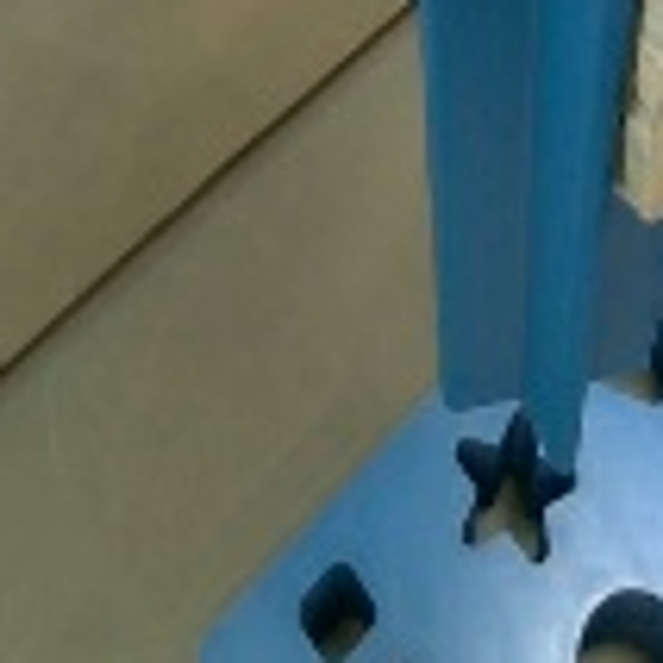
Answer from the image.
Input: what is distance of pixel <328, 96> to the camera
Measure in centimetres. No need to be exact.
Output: 50 cm
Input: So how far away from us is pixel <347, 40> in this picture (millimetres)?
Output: 495 mm
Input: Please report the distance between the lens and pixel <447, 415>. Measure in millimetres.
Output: 371 mm
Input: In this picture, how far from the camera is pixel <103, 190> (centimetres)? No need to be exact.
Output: 46 cm
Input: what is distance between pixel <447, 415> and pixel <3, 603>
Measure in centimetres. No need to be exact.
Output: 19 cm
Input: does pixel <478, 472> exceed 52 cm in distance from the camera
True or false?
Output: false
